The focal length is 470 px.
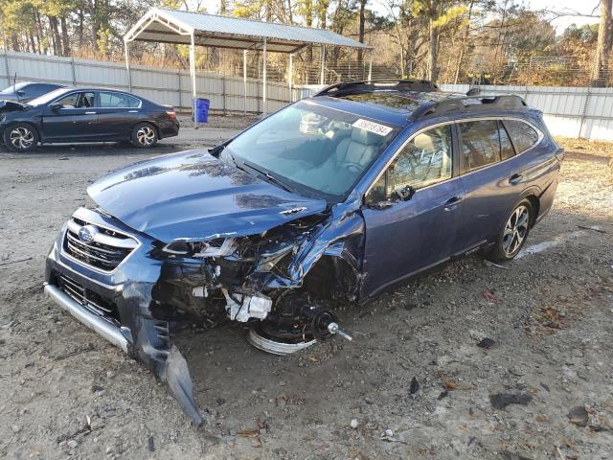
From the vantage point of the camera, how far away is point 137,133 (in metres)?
12.0

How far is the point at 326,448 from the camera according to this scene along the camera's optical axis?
2.69m

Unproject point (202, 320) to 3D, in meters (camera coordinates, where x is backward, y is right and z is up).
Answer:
(-3.13, -0.69, -0.60)

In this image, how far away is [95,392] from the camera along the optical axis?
9.70ft

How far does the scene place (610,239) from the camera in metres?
6.63

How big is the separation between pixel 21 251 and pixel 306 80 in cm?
2555

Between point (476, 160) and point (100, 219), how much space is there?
3284 mm

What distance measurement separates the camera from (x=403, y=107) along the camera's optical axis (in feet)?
13.5

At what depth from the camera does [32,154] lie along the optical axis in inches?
411

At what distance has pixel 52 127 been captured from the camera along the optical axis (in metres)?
10.6

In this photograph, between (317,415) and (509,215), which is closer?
(317,415)

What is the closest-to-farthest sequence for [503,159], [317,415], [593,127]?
[317,415] → [503,159] → [593,127]

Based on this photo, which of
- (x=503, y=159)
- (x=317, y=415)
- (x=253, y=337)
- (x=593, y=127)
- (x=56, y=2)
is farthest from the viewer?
(x=56, y=2)

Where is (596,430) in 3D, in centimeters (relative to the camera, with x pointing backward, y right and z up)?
(-297, 182, -126)

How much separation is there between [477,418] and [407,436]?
530 mm

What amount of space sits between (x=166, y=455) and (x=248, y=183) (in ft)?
6.14

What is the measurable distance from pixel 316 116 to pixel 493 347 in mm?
2499

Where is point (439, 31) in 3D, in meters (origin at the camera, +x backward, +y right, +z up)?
(-24.91, 6.99, 10.48)

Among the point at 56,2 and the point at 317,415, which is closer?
the point at 317,415

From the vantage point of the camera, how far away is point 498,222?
15.9 feet

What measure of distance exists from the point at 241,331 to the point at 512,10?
108 feet

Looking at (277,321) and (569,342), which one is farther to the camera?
(569,342)

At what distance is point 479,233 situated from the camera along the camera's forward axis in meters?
4.59
